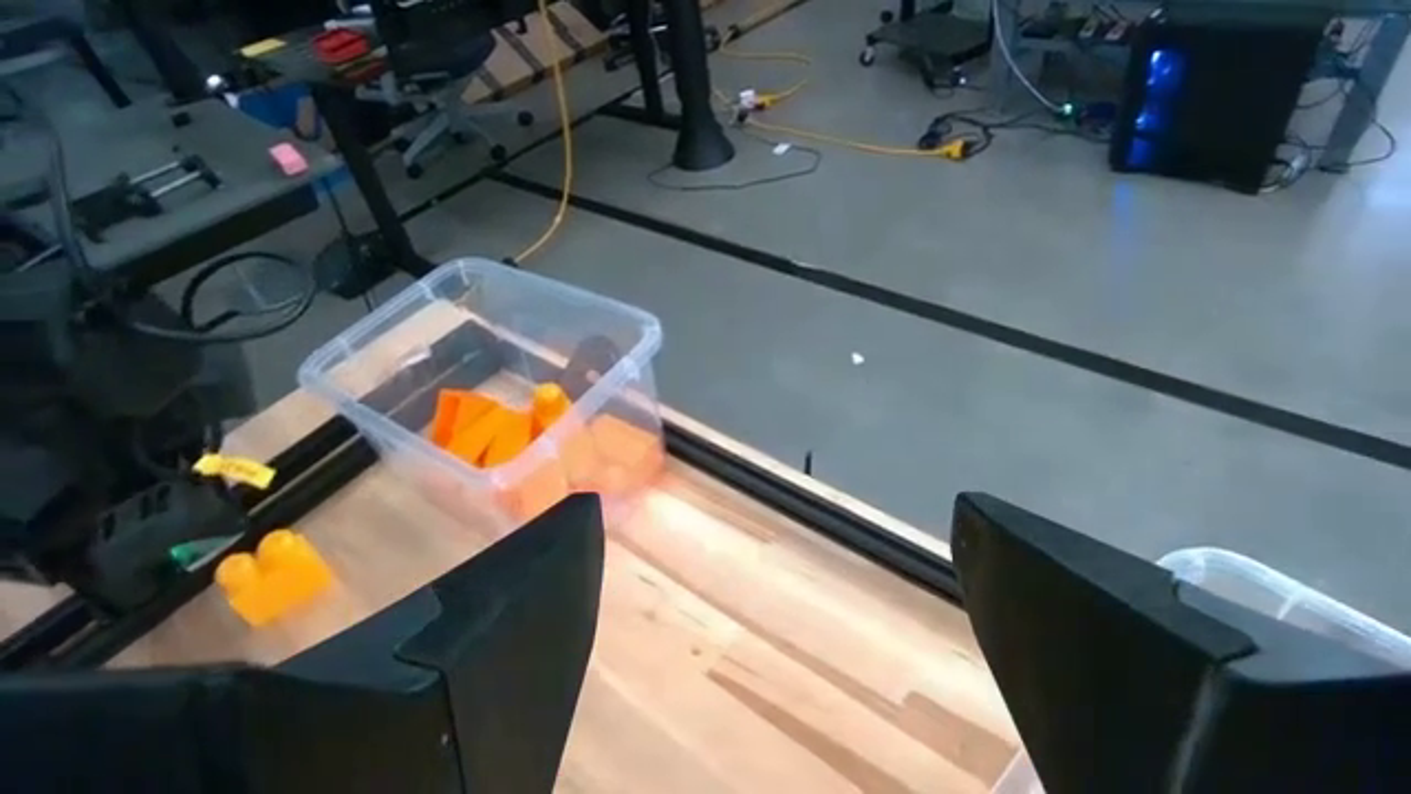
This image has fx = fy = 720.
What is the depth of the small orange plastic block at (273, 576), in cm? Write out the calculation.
True size ≈ 5.3 cm
Edge pixels: (258, 550), (291, 607)
Size in the image = sqrt((291 - 258)^2 + (607 - 550)^2) = 66 px
Depth = focal length * true size / size in the image = 720 * 5.3 / 66 = 57.8 cm
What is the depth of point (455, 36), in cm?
222.9
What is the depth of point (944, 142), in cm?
302.2
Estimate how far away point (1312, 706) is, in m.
0.05
